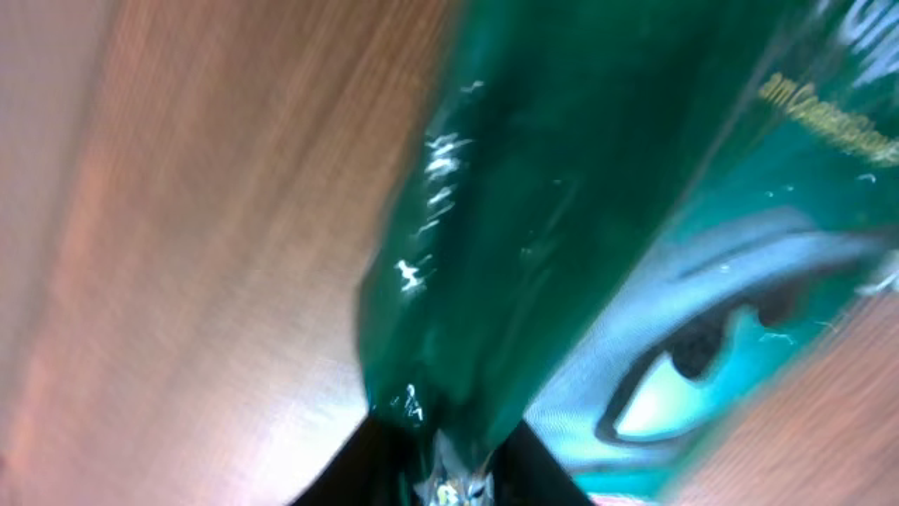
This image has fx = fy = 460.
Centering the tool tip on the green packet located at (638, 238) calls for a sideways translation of 2.9 inches right.
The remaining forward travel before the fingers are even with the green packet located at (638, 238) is 3.6 inches.
